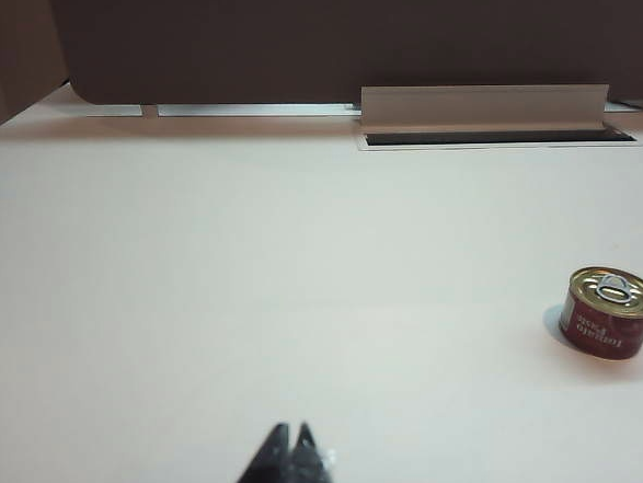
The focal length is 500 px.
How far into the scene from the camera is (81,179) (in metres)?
0.607

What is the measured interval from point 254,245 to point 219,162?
0.737 feet

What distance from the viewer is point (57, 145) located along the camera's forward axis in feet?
2.342

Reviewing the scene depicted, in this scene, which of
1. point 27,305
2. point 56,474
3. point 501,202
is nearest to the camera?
point 56,474

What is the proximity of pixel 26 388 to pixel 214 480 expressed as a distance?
14.4 cm

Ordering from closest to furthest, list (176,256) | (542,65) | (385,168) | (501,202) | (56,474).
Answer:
1. (56,474)
2. (176,256)
3. (501,202)
4. (385,168)
5. (542,65)

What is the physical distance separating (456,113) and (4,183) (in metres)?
0.614

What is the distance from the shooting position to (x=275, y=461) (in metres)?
0.088

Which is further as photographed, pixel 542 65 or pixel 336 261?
pixel 542 65

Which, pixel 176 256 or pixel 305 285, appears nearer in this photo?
pixel 305 285

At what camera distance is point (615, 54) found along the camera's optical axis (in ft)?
2.452

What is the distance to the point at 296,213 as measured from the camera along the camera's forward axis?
518 mm

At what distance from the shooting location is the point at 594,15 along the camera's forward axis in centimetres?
71.5

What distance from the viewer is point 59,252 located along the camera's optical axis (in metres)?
0.458

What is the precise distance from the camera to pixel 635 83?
77.4cm

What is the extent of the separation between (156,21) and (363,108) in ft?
1.065

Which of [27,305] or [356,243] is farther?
[356,243]

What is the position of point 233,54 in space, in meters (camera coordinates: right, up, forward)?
(-0.131, 0.282, 0.758)

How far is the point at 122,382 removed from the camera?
12.57 inches

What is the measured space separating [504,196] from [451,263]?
6.28 inches

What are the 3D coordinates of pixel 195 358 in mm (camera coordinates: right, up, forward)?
(-84, -78, 337)

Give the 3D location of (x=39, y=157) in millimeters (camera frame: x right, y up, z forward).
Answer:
(-370, 111, 674)

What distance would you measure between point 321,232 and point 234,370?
190 millimetres
